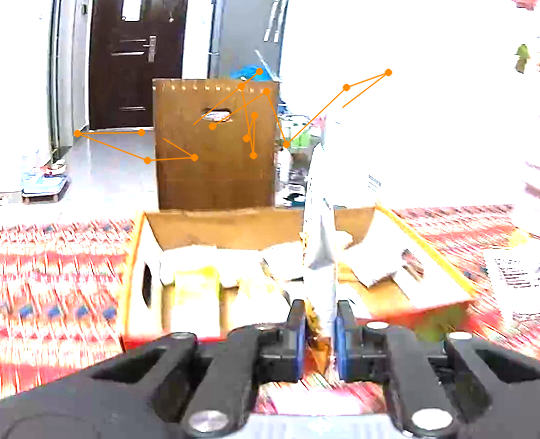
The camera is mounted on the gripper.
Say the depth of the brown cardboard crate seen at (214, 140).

Maybe 111 centimeters.

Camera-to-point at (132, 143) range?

Close to 366 centimeters.

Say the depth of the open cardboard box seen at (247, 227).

It's about 48 centimeters away.

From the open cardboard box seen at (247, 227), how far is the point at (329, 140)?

About 155 centimeters apart.

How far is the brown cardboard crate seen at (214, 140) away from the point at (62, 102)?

Estimated: 304 centimeters.

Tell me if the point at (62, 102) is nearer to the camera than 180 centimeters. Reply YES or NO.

NO.

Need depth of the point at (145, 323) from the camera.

Looks like 31 centimeters.

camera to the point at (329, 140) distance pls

Maybe 194 centimeters.

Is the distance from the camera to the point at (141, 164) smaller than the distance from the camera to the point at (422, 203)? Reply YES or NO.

NO.

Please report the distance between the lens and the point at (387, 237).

Depth: 48 centimeters.

